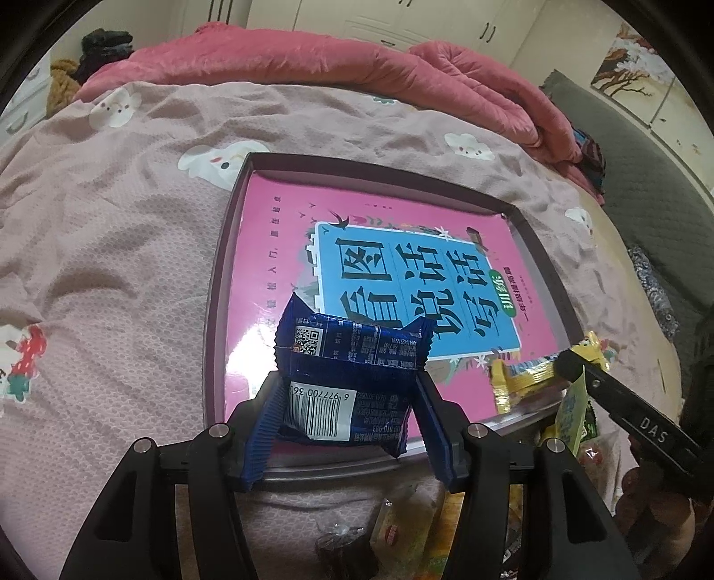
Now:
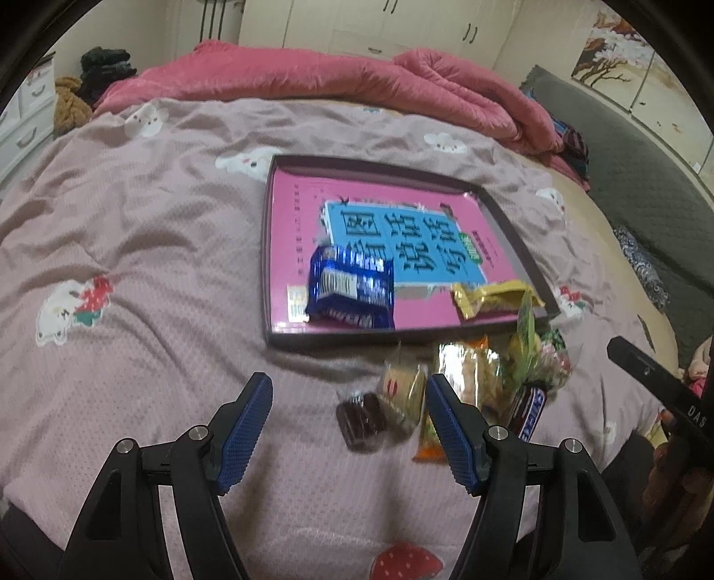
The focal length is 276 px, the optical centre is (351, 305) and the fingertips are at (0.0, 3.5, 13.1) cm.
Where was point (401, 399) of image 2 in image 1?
[402, 550]
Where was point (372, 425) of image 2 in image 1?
[360, 575]
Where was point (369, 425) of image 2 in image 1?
[357, 574]
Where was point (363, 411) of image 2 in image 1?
[349, 563]
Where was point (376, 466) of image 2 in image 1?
out of view
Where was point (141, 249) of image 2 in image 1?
[73, 292]
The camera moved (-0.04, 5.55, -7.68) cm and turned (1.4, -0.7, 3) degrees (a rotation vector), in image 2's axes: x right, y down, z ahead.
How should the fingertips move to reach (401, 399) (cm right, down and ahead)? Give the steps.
Same point in image 1: (402, 550)
Lens distortion: too large to triangulate
Depth by eye ≈ 16.0 cm
Right of the camera ≈ 3.1 cm
Down from the camera ≈ 5.8 cm
From the fingertips = (right, down, depth) - fingertips = (3.1, 5.8, 16.0) - (0.0, 3.5, 13.1) = (3.1, 2.3, 2.9) cm
Is that point where the fingertips would close? no
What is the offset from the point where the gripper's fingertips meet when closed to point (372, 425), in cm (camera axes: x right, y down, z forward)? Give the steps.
Same point in image 1: (360, 575)
Lens distortion: too large to triangulate
Depth by eye ≈ 15.7 cm
Right of the camera ≈ 1.3 cm
Down from the camera ≈ 7.3 cm
From the fingertips = (right, down, depth) - fingertips = (1.3, 7.3, 15.7) - (0.0, 3.5, 13.1) = (1.3, 3.8, 2.6) cm
Is that point where the fingertips would close? no
